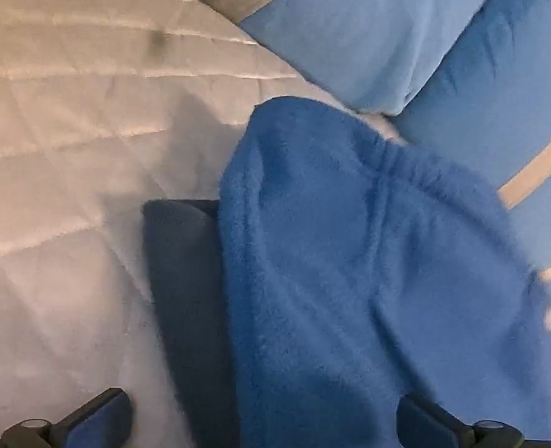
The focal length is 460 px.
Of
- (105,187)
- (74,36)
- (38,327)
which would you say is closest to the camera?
(38,327)

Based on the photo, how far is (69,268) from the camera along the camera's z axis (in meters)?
0.12

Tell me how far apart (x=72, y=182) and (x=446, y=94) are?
17.13 inches

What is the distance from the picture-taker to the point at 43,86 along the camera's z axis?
0.14 m

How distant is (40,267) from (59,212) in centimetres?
2.0

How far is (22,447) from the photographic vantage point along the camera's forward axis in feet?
0.24

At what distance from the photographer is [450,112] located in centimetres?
47.9

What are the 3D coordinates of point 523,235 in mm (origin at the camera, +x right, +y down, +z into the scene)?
(368, 7, 621)

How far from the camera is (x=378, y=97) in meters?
0.44

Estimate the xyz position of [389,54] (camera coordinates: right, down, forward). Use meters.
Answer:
(0.106, -0.162, 0.411)

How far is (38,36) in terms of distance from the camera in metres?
0.15

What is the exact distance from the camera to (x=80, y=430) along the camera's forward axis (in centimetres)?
8.9

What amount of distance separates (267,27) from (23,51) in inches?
10.65

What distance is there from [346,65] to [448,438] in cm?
37.5

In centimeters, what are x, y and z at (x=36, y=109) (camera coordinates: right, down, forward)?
(-7.6, -3.9, 13.4)

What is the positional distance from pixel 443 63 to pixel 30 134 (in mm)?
438

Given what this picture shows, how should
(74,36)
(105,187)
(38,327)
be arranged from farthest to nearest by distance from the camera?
(74,36) > (105,187) > (38,327)

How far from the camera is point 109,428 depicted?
100mm

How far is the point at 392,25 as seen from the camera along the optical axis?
38.7 centimetres

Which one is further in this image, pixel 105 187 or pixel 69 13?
pixel 69 13

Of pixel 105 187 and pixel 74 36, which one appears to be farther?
pixel 74 36

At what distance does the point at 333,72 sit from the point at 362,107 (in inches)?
1.94
